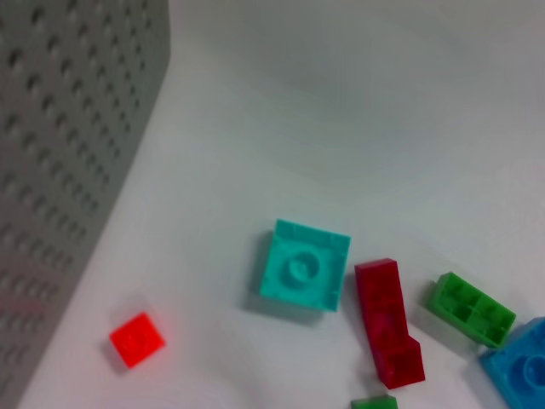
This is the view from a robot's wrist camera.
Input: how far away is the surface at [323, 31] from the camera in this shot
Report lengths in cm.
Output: ~24.1 cm
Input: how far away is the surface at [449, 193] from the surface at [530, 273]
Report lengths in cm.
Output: ~4.8 cm
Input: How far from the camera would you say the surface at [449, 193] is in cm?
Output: ~23.0 cm
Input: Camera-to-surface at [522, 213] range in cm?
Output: ~23.2 cm
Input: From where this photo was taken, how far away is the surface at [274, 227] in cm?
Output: ~21.9 cm
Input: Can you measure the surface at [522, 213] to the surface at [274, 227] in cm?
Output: ~11.0 cm
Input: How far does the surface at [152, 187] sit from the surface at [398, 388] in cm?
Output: ~13.0 cm
